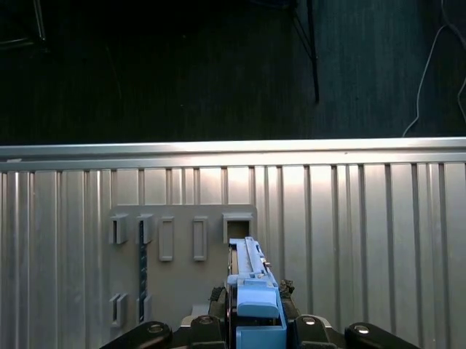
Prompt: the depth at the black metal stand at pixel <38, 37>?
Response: 104.9cm

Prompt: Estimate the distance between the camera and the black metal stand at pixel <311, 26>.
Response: 106.2cm

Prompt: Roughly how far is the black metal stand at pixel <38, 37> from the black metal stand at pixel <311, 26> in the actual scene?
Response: 100.7cm

